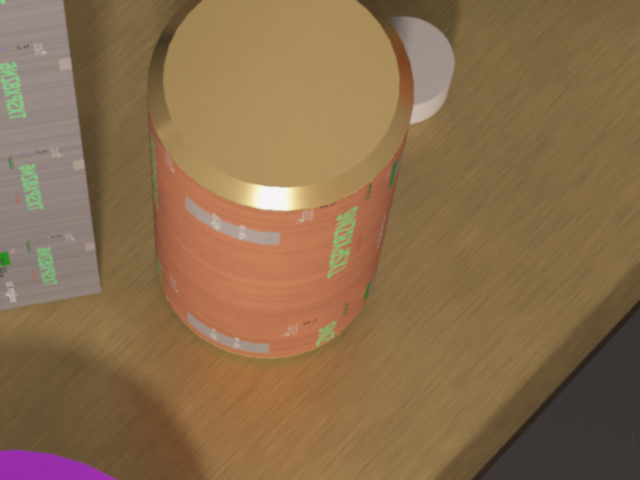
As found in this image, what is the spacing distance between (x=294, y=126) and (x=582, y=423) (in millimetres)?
147

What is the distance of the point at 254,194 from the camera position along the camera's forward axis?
1.621 ft

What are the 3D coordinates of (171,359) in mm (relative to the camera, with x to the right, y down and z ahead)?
(-44, 35, 604)

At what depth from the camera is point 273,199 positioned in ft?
1.62

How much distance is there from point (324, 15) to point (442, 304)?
13.3cm

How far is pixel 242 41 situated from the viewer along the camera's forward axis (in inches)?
19.96

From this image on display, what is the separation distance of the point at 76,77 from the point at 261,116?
0.15m

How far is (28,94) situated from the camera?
1.569 ft

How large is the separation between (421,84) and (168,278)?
0.10 metres

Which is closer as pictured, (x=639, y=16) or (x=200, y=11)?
(x=200, y=11)

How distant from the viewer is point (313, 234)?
1.685 ft

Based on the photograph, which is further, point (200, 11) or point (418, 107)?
point (418, 107)

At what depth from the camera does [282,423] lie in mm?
598

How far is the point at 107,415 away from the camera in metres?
0.60

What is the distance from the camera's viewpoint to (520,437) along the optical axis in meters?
0.59

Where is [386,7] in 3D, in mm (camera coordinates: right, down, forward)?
(21, -74, 650)

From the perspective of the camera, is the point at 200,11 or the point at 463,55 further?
the point at 463,55
